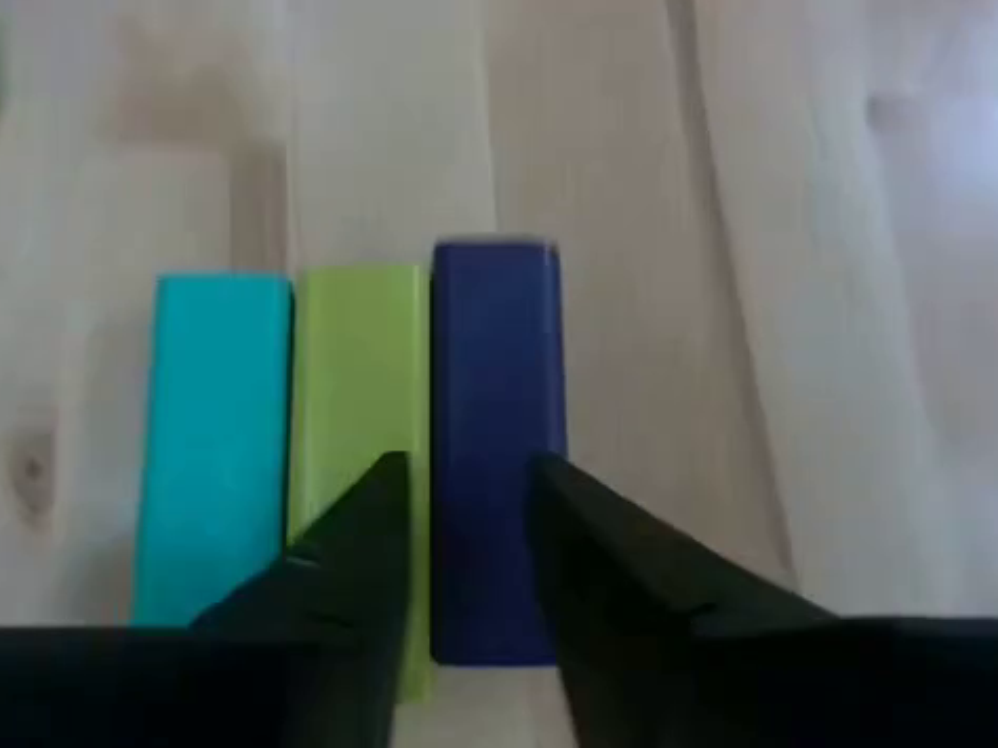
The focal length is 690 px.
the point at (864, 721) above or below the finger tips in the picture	below
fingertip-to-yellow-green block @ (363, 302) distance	42 mm
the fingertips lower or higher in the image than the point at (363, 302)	lower
